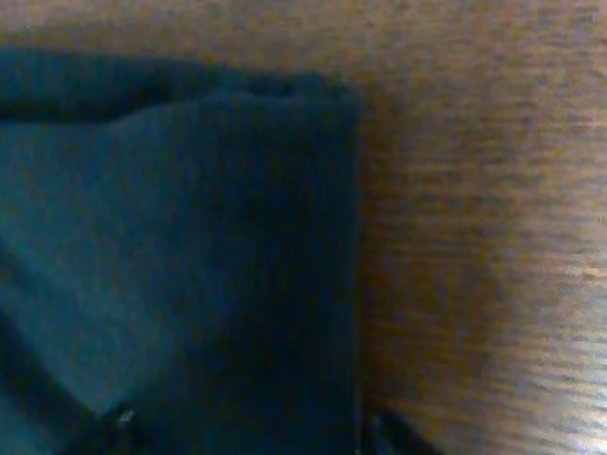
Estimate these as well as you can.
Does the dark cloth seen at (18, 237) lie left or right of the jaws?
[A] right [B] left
B
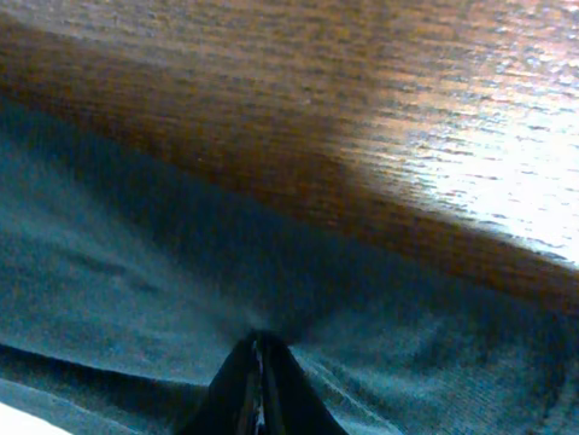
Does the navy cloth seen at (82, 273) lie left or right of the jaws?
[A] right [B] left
B
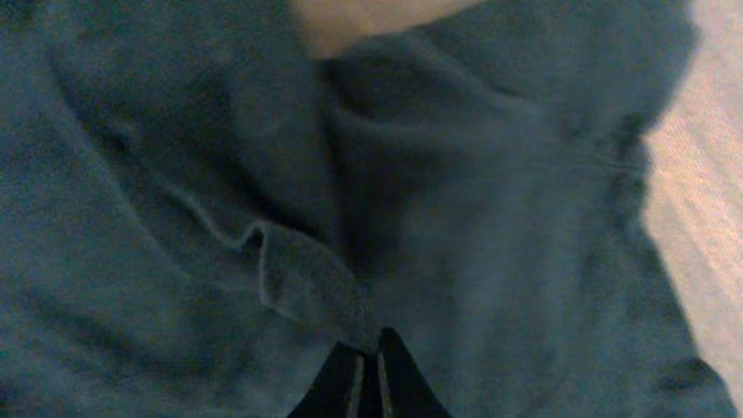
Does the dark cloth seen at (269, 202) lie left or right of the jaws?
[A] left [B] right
A
